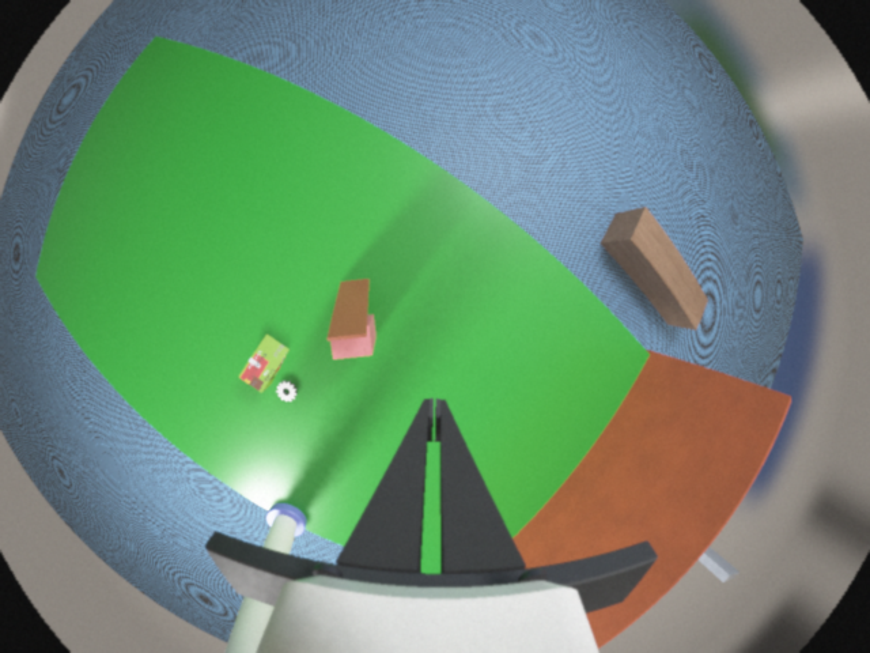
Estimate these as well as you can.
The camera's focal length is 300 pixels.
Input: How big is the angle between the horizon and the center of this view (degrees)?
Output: Around 78°.
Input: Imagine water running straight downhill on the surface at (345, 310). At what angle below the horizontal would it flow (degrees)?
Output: Around 67°.
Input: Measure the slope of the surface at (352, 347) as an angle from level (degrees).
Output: Around 0°.
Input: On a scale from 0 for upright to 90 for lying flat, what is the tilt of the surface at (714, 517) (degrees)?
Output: Around 0°.
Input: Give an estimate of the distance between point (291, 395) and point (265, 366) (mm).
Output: Around 69 mm.
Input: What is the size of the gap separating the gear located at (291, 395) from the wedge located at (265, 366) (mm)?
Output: Around 13 mm.
